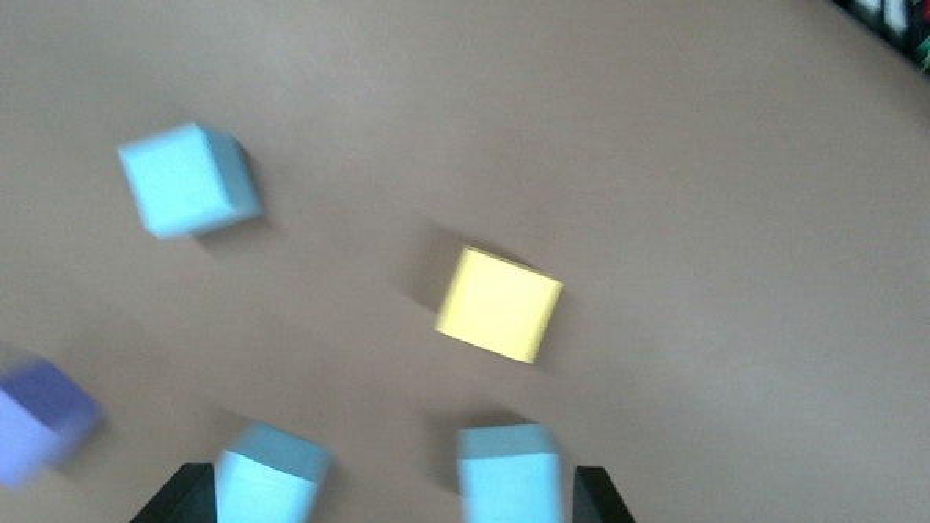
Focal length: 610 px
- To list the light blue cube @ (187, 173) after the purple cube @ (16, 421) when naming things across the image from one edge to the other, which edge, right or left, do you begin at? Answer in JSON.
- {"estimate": "left"}
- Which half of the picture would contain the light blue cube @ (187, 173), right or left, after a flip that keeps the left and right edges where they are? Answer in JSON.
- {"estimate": "left"}
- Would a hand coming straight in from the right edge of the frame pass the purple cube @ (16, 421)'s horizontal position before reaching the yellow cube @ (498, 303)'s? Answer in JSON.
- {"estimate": "no"}
